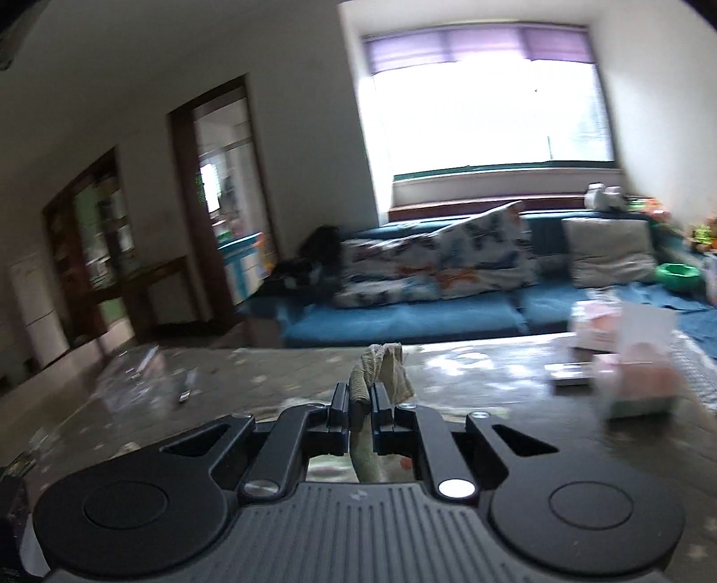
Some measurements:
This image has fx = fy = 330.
Tell me the distance from the viewpoint to point x=115, y=147. Answer in meters.

2.38 m

How do point x=116, y=197 and point x=176, y=162 compare, which is closer to the camera?

point x=176, y=162

In the actual world, point x=259, y=161 is how far from point x=176, y=162 in meters?

0.85 m

Which is further into the scene, point x=181, y=226 or point x=259, y=161?

point x=181, y=226

Camera distance of point x=259, y=146 in meters?

2.11 m

